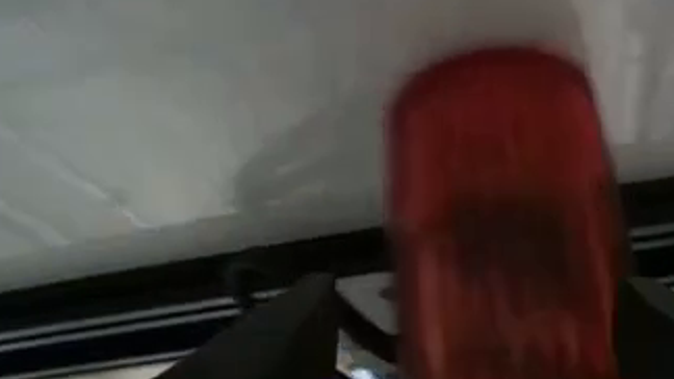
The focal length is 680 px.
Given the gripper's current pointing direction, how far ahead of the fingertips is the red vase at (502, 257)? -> The red vase at (502, 257): 3.7 cm.
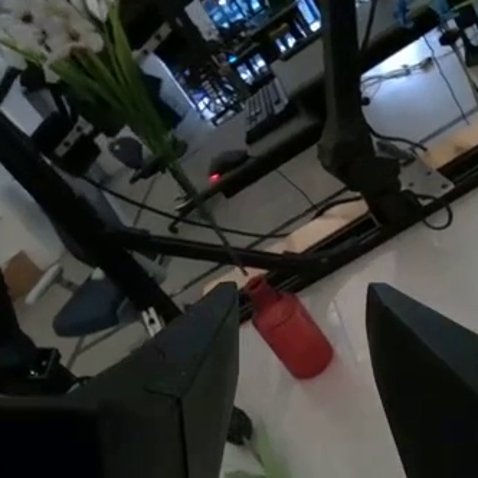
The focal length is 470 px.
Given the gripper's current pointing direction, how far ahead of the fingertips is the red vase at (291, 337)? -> The red vase at (291, 337): 33.7 cm.
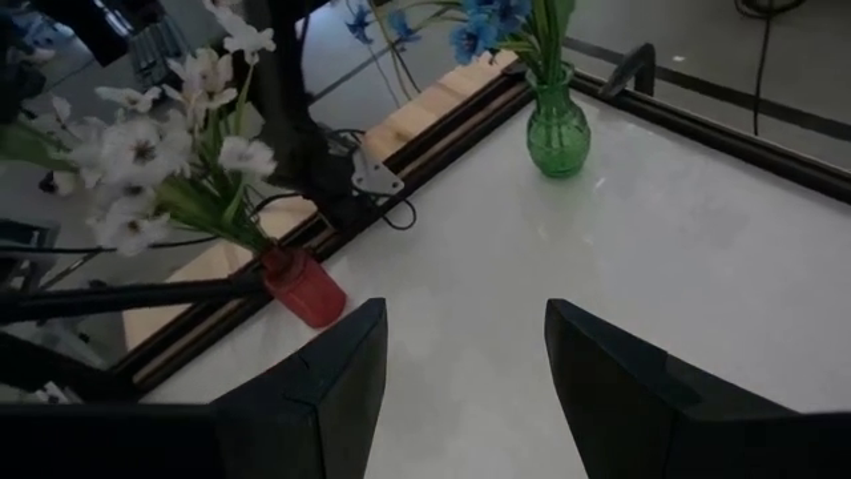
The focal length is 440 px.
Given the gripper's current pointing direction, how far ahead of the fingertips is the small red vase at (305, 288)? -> The small red vase at (305, 288): 32.1 cm.
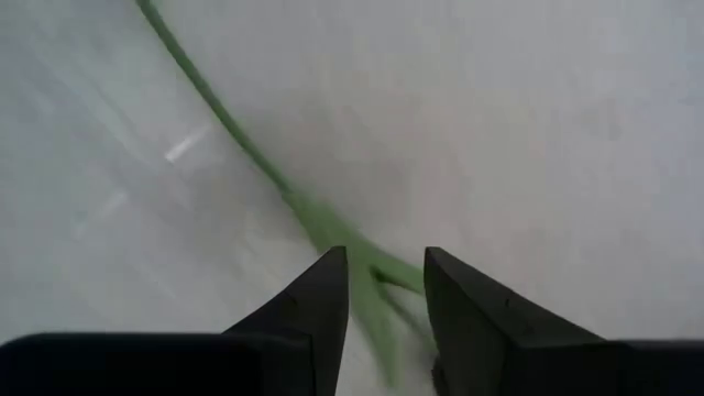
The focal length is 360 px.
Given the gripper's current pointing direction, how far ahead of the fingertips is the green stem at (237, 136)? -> The green stem at (237, 136): 5.3 cm.
